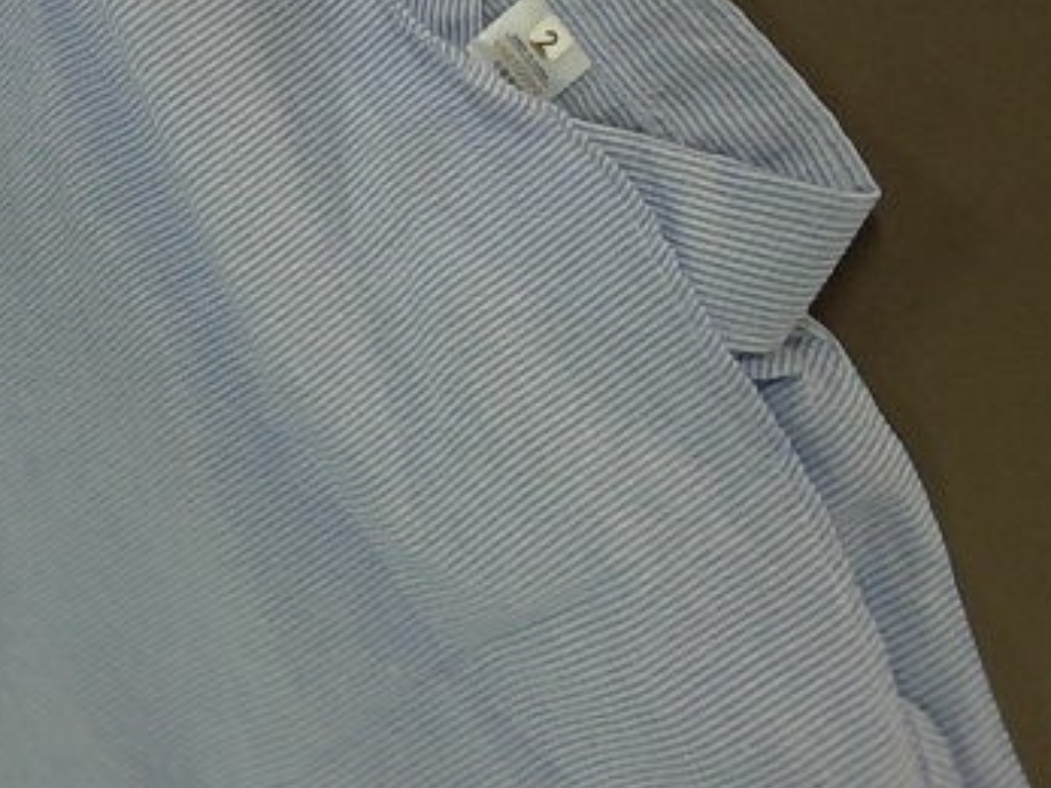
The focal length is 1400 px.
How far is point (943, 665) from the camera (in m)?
0.34
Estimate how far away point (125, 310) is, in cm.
38.8
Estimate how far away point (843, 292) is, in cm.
34.4
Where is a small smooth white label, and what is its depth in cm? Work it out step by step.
Pixel: (531, 43)
Edges: (500, 15), (559, 88)
Apparent size = √((559 − 500)² + (88 − 15)²) = 94 px
Real size ≈ 2.3 cm
Depth = focal length × real size / apparent size = 1400 × 2.3 / 94 = 34.3 cm
